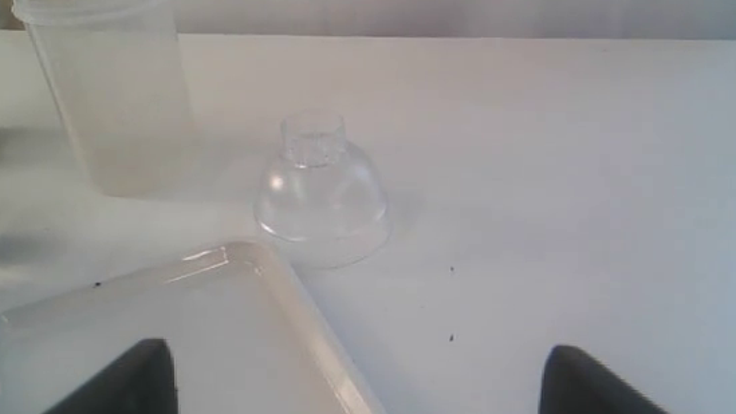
required jaw opening for the lid seen at (x=321, y=193): 8.7 cm
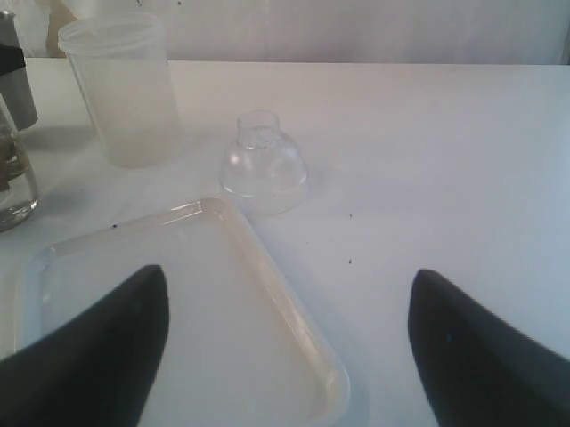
required jaw opening for the dome lid seen at (x=264, y=168): 8.1 cm
